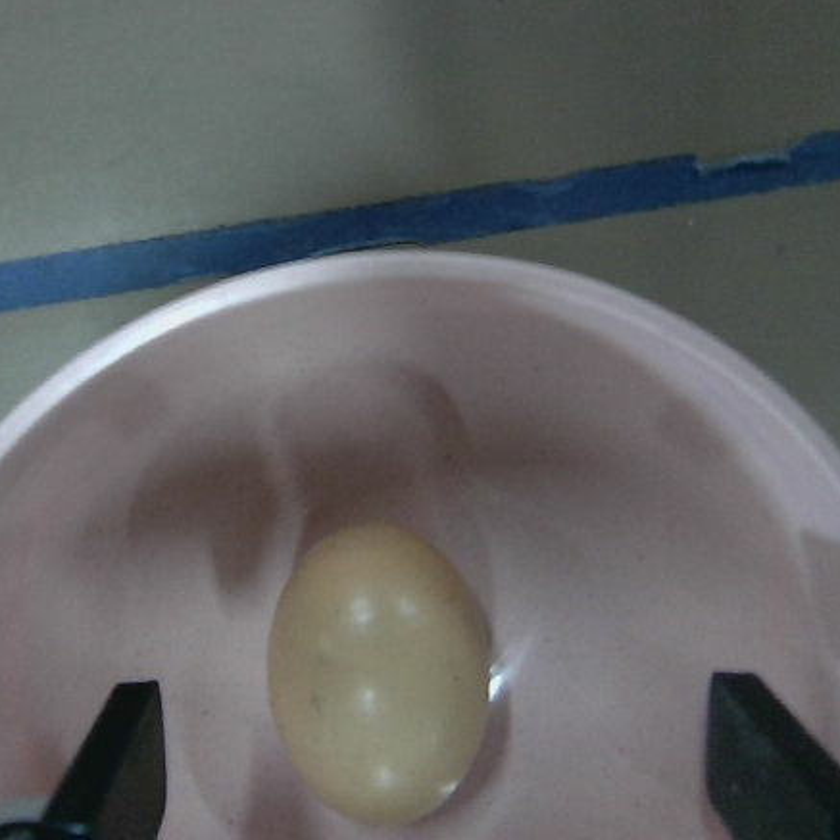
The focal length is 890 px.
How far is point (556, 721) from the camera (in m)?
0.186
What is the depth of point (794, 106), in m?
0.177
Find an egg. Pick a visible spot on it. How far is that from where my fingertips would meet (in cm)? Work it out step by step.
Where the fingertips would meet: pixel (428, 701), depth ≈ 16.0 cm
Egg: pixel (381, 633), depth ≈ 16.0 cm
Ahead = object depth − fingertip depth = 16.0 − 16.0 = 0.0 cm
Right of the fingertips ≈ -0.8 cm
Down from the fingertips ≈ -1.2 cm
Straight-line distance = √(ahead² + right² + down²) = √(0.0² + (-0.8)² + (-1.2)²) = 1.4 cm
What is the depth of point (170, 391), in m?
0.144
